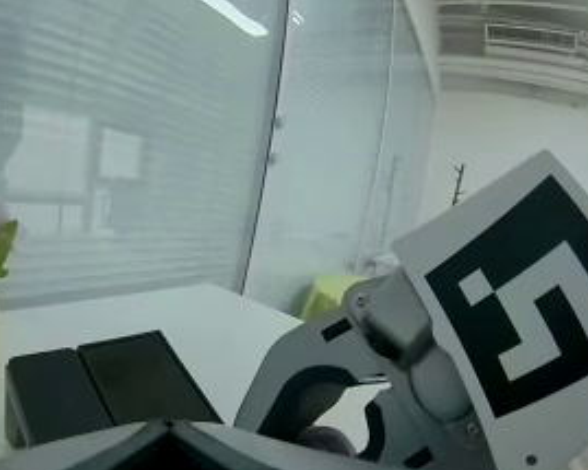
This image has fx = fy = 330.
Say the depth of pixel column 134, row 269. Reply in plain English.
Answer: About 55.0 cm.
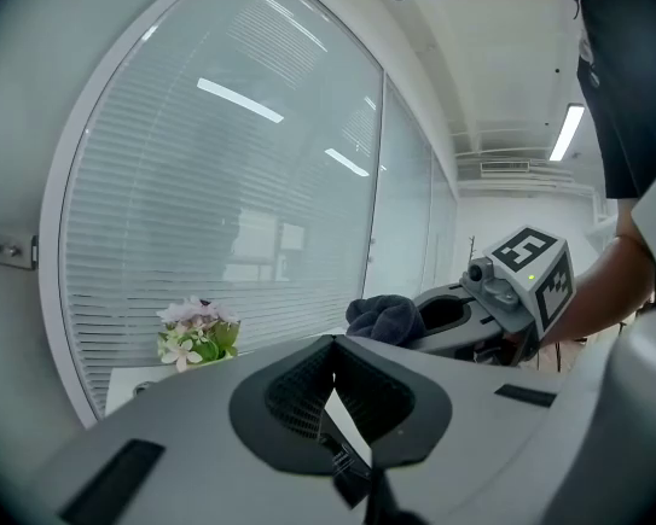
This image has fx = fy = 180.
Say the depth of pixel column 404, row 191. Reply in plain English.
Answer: About 108.5 cm.
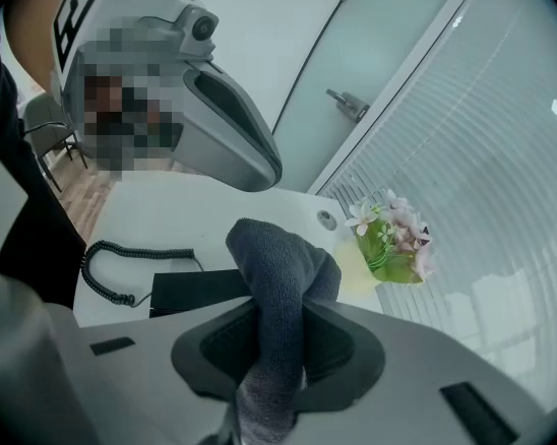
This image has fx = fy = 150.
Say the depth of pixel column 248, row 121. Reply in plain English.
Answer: About 9.3 cm.
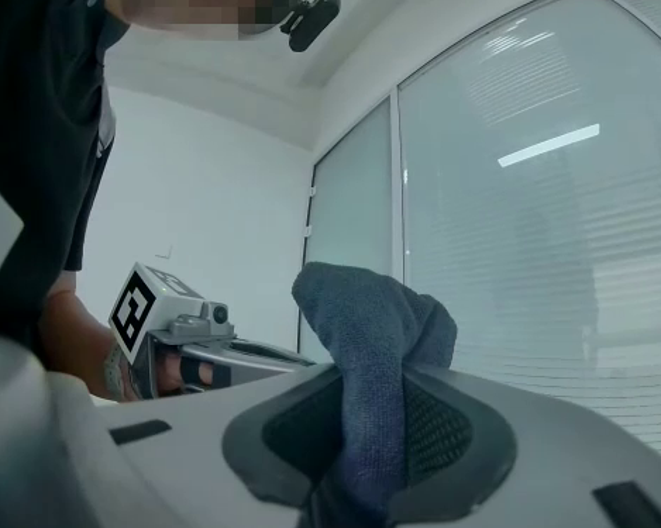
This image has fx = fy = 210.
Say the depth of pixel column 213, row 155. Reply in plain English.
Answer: About 135.6 cm.
